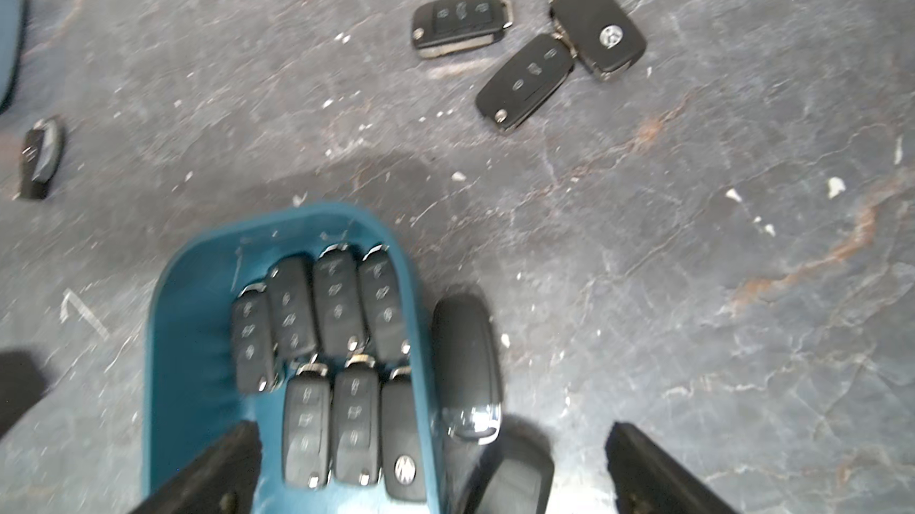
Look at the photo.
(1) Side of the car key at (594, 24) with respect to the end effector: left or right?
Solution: Right.
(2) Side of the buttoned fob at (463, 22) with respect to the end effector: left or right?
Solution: Right.
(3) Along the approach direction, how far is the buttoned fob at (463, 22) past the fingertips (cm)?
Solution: Roughly 21.5 centimeters.
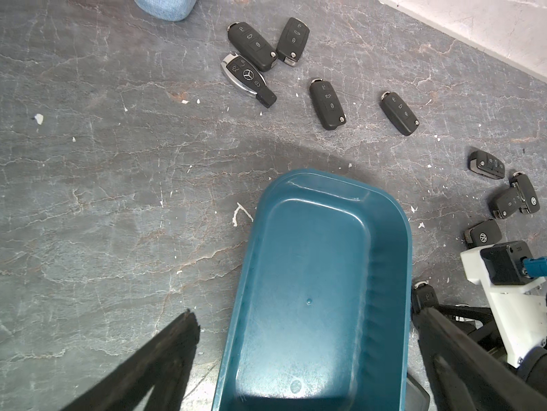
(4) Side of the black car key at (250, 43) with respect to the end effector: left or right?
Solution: Left.
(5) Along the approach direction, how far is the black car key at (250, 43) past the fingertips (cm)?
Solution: Roughly 27.5 centimeters.
